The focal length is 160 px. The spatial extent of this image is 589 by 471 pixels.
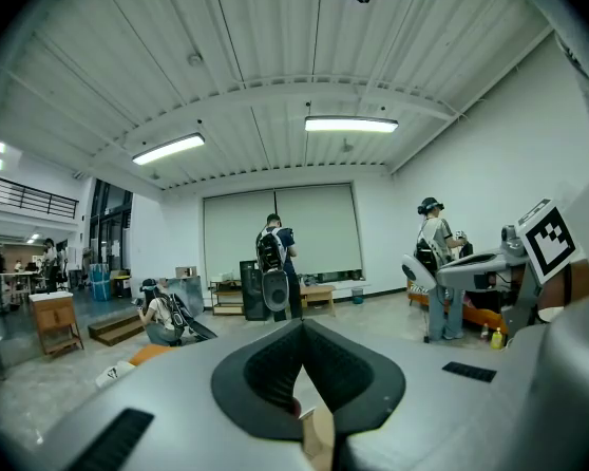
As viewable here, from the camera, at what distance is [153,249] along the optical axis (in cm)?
317.5

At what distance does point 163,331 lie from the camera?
139.3 cm

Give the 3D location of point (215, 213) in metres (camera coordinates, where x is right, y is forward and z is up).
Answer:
(-1.845, 3.501, 0.519)

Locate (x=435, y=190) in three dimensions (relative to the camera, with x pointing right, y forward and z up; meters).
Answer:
(2.487, 2.210, 0.824)

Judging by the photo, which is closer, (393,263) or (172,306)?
(172,306)

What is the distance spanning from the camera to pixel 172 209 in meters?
3.284

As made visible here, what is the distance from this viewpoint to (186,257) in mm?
3177

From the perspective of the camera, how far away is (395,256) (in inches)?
122.13

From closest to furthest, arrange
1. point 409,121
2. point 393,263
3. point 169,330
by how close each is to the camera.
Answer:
1. point 169,330
2. point 409,121
3. point 393,263

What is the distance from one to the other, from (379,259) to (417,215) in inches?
48.02

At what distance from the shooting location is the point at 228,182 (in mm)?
3322

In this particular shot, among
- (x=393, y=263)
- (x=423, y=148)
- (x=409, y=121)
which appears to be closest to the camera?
(x=409, y=121)

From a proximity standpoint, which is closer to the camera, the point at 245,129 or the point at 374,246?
the point at 245,129

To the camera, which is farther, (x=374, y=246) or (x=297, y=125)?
(x=374, y=246)

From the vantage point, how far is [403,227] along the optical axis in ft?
10.412

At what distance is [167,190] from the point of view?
3298 mm

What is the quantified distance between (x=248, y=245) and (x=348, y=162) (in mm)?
2875

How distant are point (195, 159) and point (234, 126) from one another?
1.125 metres

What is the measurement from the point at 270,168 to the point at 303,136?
113.9 centimetres

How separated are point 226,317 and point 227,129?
3.176 m

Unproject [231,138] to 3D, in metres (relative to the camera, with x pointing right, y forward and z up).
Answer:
(-0.973, 2.174, 1.509)

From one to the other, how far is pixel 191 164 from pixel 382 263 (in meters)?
4.340

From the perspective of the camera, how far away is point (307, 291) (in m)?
2.541
